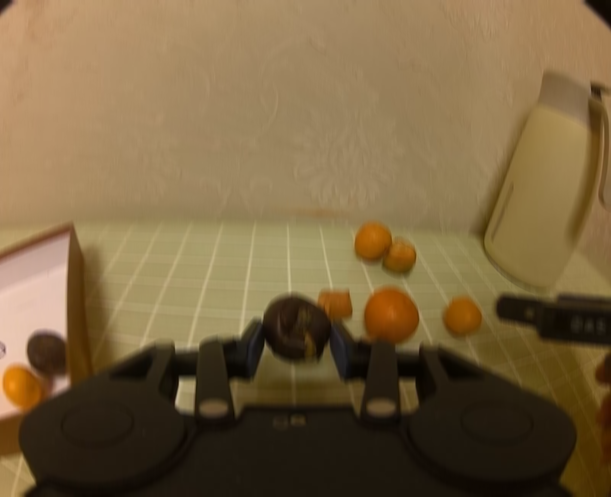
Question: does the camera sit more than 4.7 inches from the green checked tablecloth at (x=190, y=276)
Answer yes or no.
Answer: Yes

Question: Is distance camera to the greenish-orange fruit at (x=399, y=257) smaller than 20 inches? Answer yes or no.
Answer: Yes

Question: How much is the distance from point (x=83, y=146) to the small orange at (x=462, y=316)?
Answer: 17.9 inches

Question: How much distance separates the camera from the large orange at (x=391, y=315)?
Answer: 7.5 inches

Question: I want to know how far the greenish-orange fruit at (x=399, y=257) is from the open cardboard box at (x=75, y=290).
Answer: 11.6 inches

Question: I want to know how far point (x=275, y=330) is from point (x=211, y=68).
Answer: 10.7 inches

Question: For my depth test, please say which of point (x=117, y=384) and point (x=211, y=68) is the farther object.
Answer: Point (x=211, y=68)

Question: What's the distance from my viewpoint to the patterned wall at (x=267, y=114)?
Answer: 11.0 inches

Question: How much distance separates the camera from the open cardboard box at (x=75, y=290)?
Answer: 7.0 inches

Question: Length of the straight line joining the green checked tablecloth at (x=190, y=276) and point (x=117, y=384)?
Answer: 7.6 inches

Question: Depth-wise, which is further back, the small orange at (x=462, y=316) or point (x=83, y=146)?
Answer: Point (x=83, y=146)

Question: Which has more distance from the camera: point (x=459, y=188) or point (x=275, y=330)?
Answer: Point (x=459, y=188)

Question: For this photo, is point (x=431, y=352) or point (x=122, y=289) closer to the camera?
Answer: Point (x=431, y=352)

